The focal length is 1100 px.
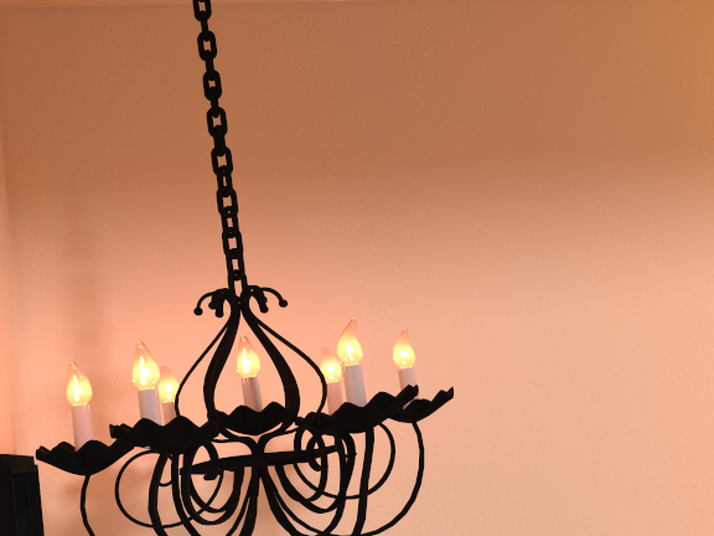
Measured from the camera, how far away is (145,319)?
208 centimetres

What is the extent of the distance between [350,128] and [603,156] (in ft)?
1.82

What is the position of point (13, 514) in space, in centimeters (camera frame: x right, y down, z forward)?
(-42, 30, 137)

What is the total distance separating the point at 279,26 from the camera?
227 centimetres

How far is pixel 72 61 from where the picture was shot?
85.3 inches

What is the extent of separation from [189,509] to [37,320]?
0.70 meters

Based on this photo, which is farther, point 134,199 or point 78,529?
point 134,199

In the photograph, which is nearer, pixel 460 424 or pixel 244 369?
pixel 244 369

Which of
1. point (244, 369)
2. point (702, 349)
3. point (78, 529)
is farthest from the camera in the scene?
point (702, 349)

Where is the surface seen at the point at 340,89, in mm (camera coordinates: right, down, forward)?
(-34, -365, 2263)

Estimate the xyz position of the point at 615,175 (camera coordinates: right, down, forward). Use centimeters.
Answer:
(56, -20, 234)

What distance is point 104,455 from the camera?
157 centimetres

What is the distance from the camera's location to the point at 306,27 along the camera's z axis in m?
2.28

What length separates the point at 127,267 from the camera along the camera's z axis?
210cm

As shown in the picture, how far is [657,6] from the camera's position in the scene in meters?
2.46

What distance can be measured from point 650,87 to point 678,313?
1.67ft

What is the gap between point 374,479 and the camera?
2.11 metres

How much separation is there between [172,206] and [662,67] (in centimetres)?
113

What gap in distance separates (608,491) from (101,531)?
3.24ft

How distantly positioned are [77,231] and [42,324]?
0.19m

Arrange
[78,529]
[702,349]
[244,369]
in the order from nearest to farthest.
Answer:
[244,369]
[78,529]
[702,349]

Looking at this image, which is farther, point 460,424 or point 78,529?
point 460,424

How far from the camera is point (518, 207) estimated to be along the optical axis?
2281mm
